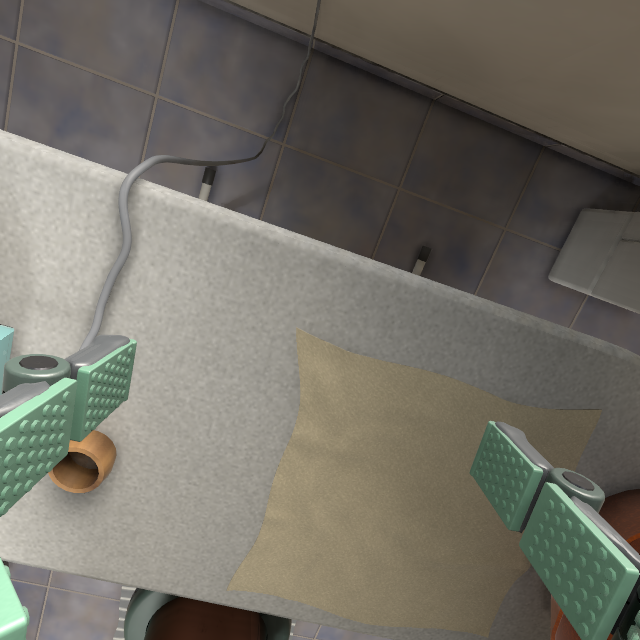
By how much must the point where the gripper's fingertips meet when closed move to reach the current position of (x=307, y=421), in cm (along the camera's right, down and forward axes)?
(-0.8, 5.4, 20.5)

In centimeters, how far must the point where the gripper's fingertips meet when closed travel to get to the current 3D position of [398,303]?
19.6

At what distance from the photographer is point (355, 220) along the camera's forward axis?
46.76 inches

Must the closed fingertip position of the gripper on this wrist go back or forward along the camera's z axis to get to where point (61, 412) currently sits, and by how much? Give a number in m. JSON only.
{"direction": "back", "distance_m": 0.053}

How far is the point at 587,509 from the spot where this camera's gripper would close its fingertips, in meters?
0.09

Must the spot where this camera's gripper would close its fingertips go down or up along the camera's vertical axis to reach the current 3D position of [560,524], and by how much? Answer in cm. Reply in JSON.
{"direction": "down", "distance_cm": 2.3}

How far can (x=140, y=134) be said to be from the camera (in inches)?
42.94

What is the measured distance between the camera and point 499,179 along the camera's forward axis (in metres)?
1.18

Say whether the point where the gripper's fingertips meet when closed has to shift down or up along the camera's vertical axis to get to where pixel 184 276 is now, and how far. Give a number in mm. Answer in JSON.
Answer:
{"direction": "up", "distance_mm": 68}

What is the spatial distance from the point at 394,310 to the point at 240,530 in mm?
254

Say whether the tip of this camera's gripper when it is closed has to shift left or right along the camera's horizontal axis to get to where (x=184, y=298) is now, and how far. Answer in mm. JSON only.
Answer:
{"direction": "left", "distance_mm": 103}

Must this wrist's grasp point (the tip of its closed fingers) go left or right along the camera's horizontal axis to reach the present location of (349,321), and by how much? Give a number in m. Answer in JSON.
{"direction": "right", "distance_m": 0.027}

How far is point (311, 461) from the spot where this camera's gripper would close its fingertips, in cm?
23.7

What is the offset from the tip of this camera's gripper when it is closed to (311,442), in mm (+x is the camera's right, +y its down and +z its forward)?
(-4, 73, 210)

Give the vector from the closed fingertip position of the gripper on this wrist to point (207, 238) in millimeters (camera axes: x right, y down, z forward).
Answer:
(-81, -96, 154)

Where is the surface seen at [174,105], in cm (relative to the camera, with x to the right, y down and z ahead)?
(-36.7, -54.1, 107.5)

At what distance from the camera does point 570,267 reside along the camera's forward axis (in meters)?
1.18

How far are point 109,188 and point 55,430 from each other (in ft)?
0.80

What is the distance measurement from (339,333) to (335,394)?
2.15 inches

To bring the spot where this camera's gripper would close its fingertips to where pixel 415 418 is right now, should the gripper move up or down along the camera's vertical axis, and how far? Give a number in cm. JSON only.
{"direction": "down", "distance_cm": 5.2}
